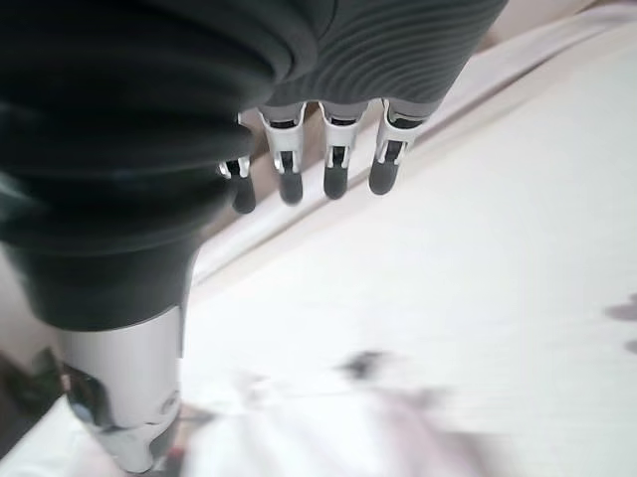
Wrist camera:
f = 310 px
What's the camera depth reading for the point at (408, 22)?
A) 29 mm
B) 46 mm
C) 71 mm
C)
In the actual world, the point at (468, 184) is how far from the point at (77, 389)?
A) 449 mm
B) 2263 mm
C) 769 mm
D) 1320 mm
A)
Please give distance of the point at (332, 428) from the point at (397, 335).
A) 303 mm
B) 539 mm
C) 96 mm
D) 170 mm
C)
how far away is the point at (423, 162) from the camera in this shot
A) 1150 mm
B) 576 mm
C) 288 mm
B)
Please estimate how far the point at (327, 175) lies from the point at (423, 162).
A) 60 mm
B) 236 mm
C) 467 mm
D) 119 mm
C)
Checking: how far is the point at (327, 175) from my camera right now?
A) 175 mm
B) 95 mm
A)
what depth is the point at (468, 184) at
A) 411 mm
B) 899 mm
A)
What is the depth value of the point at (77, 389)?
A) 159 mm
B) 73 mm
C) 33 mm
B)
